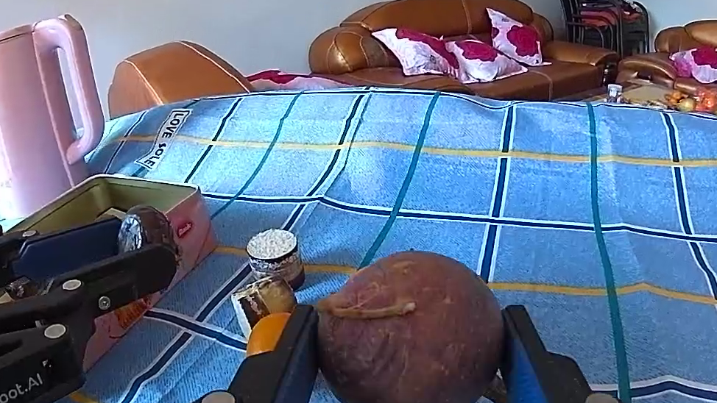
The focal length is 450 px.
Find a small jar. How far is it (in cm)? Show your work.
Location: (272, 251)
Opposite edges: (251, 267), (300, 255)
Size in pixels = sqrt((300 - 251)**2 + (267 - 255)**2) = 50 px
True size ~ 3.1 cm
Distance = focal length * true size / size in pixels = 450 * 3.1 / 50 = 27.9 cm
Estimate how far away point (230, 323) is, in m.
0.246
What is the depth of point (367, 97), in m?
0.463
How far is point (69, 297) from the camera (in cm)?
10.9
